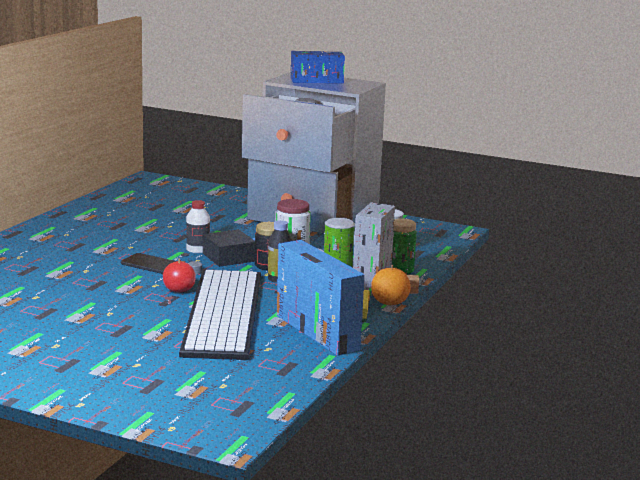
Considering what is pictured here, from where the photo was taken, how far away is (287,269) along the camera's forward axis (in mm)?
2348

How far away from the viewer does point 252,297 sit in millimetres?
2460

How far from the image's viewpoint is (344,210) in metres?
2.92

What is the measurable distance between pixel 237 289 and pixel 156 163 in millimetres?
4268

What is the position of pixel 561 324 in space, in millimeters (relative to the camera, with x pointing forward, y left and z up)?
(4672, -956, -334)

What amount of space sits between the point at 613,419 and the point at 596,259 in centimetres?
160.8

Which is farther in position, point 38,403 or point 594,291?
point 594,291

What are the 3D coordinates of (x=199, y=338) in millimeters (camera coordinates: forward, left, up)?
(2251, 230, -188)

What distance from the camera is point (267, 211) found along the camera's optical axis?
9.657 feet

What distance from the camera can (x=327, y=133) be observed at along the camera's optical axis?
277.1 cm

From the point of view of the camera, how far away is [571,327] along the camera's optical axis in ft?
15.24

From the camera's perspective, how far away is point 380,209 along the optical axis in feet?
8.33

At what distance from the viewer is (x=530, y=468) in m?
3.59

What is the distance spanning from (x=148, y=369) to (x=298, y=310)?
1.117ft

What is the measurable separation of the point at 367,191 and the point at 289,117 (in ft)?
1.06

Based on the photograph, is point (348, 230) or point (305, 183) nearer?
point (348, 230)

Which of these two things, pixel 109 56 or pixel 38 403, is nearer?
pixel 38 403
